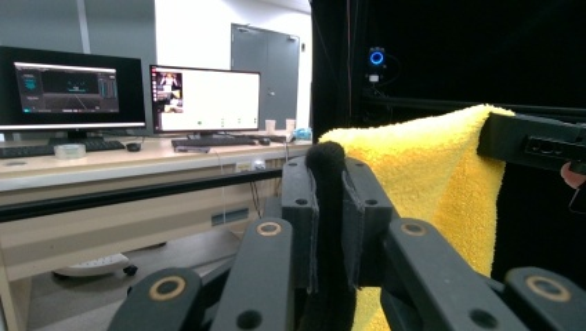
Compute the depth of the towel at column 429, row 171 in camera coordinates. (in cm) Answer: About 16 cm.
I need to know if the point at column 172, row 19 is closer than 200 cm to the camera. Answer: No.
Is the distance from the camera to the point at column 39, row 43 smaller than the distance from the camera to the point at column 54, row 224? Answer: No.
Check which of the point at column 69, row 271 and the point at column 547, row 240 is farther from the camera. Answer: The point at column 69, row 271.
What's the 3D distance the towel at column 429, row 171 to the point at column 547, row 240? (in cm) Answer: About 115 cm.
